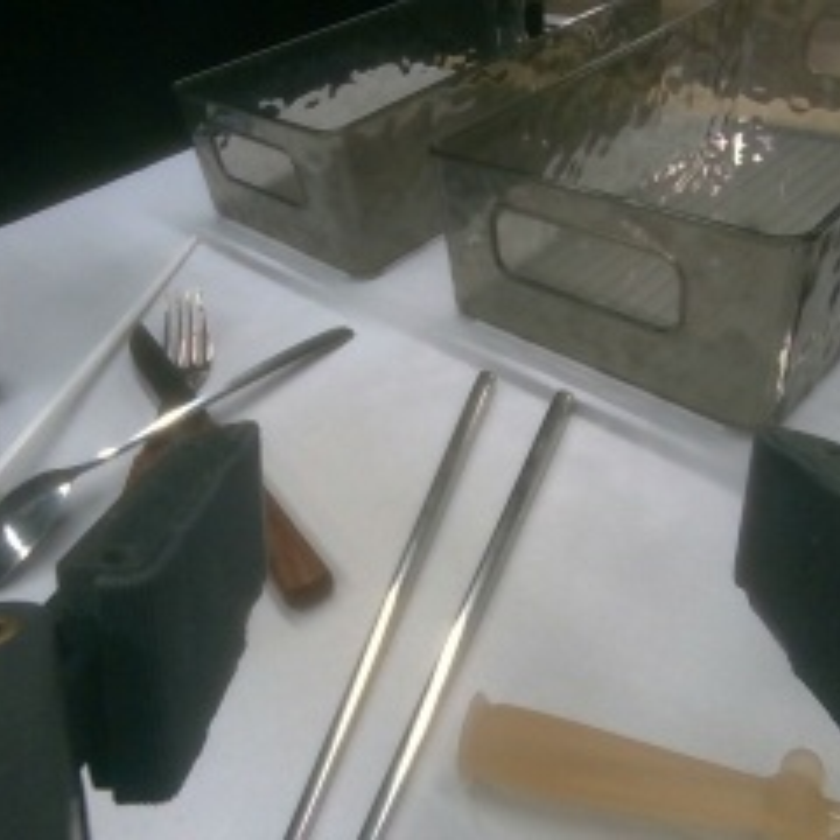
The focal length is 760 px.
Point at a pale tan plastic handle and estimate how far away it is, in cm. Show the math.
Pixel: (533, 754)
Opposite edges: (464, 743), (831, 803)
Span in the image = sqrt((831 - 464)**2 + (803 - 743)**2) = 372 px
Physical span ~ 7.9 cm
Depth = focal length * physical span / span in the image = 760 * 7.9 / 372 = 16.1 cm
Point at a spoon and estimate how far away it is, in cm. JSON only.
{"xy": [22, 516], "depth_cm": 26.9}
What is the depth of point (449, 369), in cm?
31.7
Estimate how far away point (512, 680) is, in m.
0.206
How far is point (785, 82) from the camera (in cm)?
43.5
